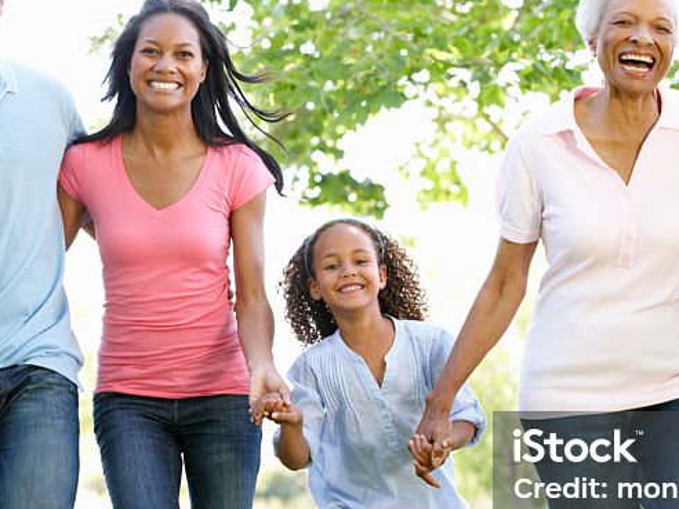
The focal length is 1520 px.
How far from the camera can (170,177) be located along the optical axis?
194 inches

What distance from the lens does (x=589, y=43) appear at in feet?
15.4

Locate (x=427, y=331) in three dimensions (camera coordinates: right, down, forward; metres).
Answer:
(0.31, 0.27, 5.37)

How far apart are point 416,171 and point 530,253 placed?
987 cm

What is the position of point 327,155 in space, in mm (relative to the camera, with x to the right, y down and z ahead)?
(-87, -743, 11394)

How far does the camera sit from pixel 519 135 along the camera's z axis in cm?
475

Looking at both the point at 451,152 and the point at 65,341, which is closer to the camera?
the point at 65,341

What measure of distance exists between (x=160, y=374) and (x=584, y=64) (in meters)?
5.76

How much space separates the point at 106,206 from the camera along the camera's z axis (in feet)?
16.1

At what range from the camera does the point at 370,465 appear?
17.2ft

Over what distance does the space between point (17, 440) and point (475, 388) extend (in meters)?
33.4

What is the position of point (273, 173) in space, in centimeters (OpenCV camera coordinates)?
(-22, -28, 518)

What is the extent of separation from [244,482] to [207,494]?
4.9 inches

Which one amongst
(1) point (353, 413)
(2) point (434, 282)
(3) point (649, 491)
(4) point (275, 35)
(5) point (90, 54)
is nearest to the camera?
(3) point (649, 491)

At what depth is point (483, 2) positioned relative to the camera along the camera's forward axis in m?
10.9

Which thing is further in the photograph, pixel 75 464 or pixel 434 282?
pixel 434 282

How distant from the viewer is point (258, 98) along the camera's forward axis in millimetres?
9514

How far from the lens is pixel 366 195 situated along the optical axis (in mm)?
11553

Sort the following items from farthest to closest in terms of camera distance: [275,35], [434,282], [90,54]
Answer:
1. [434,282]
2. [90,54]
3. [275,35]

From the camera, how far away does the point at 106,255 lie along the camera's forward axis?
4.89 meters

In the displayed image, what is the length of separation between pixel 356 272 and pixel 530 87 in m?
4.21

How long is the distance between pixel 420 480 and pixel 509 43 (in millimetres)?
4628

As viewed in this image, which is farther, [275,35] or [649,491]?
[275,35]
